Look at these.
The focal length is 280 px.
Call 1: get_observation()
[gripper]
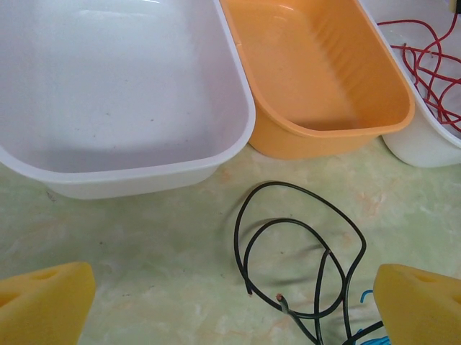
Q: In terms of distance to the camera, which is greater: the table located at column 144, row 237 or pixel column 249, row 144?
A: pixel column 249, row 144
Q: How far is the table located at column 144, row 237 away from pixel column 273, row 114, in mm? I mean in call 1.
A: 130
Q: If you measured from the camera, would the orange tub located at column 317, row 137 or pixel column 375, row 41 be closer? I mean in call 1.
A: orange tub located at column 317, row 137
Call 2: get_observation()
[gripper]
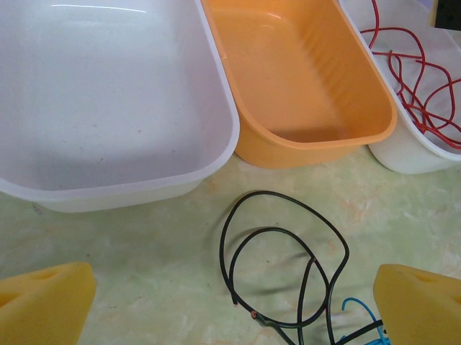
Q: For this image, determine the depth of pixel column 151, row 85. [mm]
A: 273
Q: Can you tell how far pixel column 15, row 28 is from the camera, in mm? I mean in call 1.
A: 204
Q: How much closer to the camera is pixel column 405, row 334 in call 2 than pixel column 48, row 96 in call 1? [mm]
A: 150
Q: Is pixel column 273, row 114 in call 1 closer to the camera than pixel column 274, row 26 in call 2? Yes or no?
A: yes
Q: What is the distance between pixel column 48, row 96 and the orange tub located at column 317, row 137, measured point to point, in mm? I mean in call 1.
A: 216
